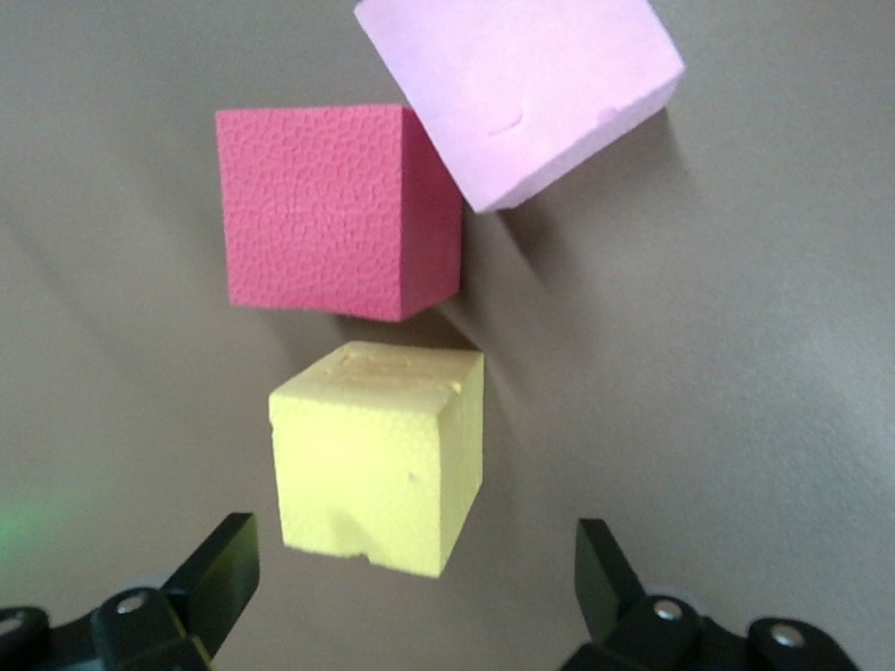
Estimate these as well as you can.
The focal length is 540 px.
Prompt: Would you say the matte pink foam cube at pixel (x=343, y=201) or the pink block at pixel (x=520, y=87) is closer to the gripper's fingertips?
Response: The matte pink foam cube.

Prompt: Horizontally, is the gripper to the left or right of the yellow block at pixel (x=378, y=427) in the frame?
Response: Right.

Prompt: Vertical direction only, in the image: which way is the yellow block at pixel (x=378, y=427) from the pink block at pixel (x=520, y=87), up or down?
Response: Down.

